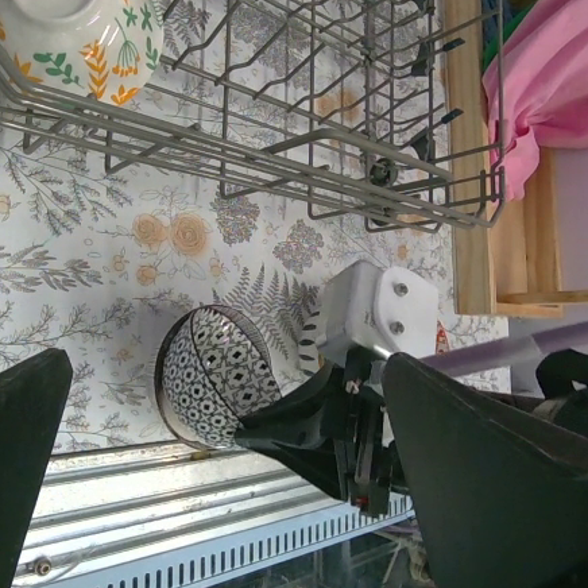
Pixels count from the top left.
With respect to the fingers, the top bowl at (77, 22) is located on the left.
The depth of the top bowl at (77, 22) is 30.3 cm.
